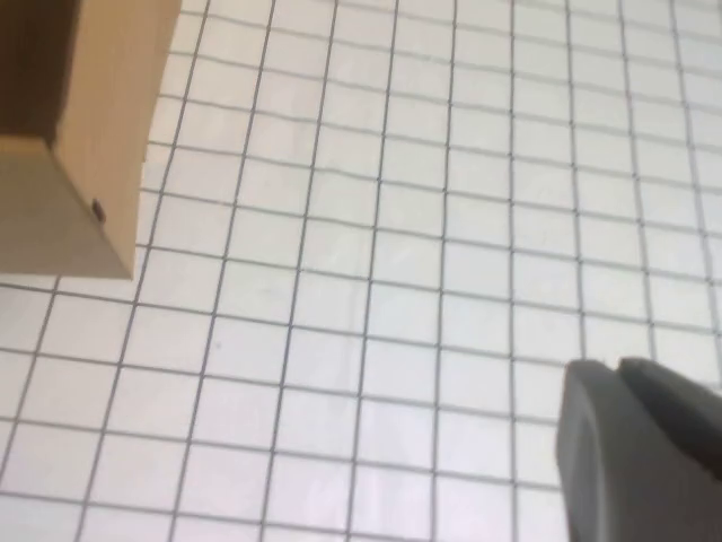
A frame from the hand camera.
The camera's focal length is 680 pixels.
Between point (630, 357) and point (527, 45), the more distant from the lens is point (527, 45).
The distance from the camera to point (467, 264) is 0.463m.
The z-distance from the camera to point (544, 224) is 0.484m.
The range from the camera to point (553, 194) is 0.495m.
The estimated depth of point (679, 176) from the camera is 0.515m.
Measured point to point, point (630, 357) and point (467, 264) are 0.120m apart.
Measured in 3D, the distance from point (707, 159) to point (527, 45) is 0.164m.
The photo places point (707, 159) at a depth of 0.524m.
